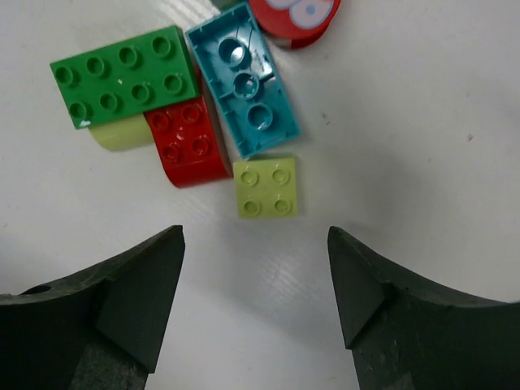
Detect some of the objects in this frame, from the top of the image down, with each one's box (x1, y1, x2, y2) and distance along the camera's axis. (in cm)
red toy block: [249, 0, 341, 49], 13.0 cm
blue toy block: [187, 2, 301, 158], 14.7 cm
green toy block: [50, 26, 200, 128], 14.2 cm
red toy block: [145, 77, 232, 188], 15.9 cm
green toy block: [233, 158, 297, 219], 16.5 cm

